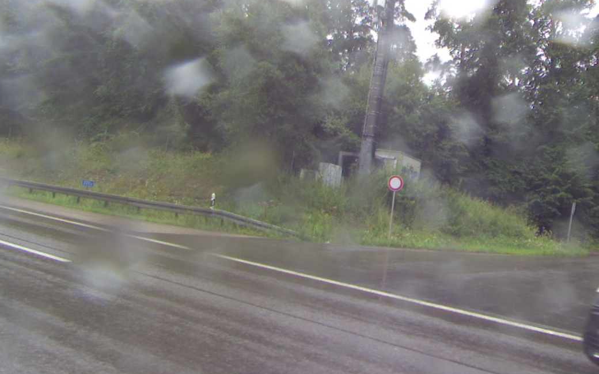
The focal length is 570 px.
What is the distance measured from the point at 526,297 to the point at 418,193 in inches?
575

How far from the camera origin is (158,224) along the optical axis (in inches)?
843

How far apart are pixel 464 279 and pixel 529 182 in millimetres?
34270

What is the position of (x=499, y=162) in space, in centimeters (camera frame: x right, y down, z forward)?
(1696, -207, 4645)

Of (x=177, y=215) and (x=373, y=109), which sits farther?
(x=373, y=109)

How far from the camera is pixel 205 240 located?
21.9 m

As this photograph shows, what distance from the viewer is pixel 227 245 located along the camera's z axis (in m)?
21.7

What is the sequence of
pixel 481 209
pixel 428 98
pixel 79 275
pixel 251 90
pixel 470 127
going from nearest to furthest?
pixel 79 275, pixel 251 90, pixel 481 209, pixel 428 98, pixel 470 127

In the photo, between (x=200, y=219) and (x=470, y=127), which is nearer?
(x=200, y=219)

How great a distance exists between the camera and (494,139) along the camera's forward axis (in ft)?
150

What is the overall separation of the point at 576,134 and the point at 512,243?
858 inches

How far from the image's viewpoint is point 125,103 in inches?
1391

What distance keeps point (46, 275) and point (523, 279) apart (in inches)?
430

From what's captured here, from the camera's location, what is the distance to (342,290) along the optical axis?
10.1 meters

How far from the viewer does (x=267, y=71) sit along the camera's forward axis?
2328 centimetres

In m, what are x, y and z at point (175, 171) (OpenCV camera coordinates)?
(-5.42, -0.66, 26.87)

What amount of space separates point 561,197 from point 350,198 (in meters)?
23.6

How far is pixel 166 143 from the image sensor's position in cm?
3375

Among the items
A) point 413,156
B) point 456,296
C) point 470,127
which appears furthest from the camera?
point 470,127

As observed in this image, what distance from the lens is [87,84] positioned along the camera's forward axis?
42353 mm

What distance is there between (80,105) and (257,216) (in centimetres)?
2168

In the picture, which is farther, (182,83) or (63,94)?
(63,94)

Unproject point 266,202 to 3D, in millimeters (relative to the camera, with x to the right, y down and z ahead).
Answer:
(-1160, 583, 21764)
